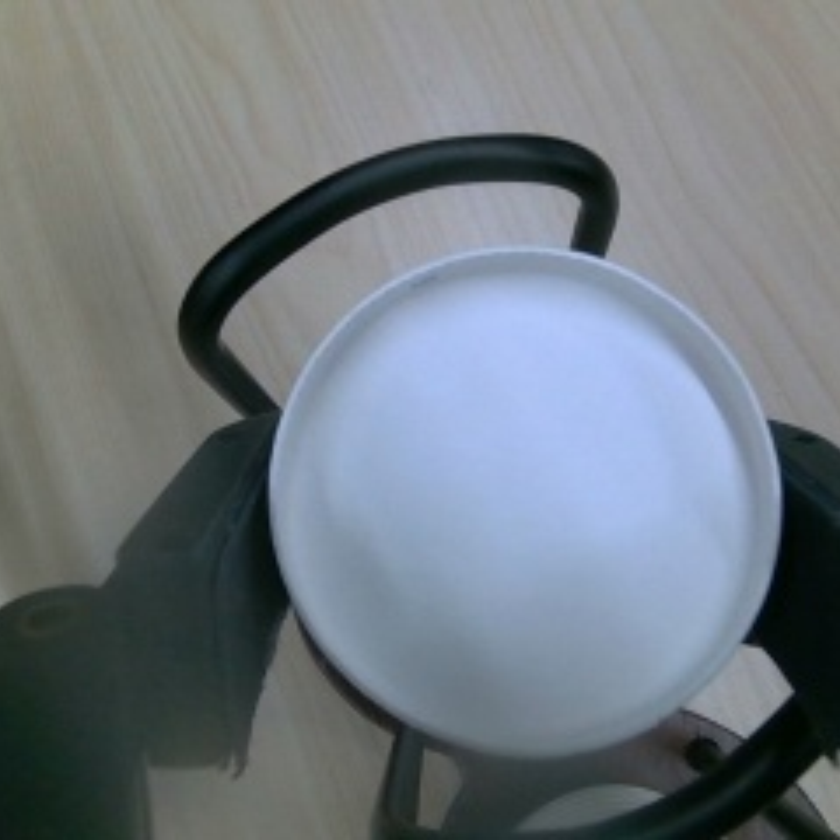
the white paper cup est. width (centimetres) = 5.1
the white paper cup z-depth (centimetres) = 7.6
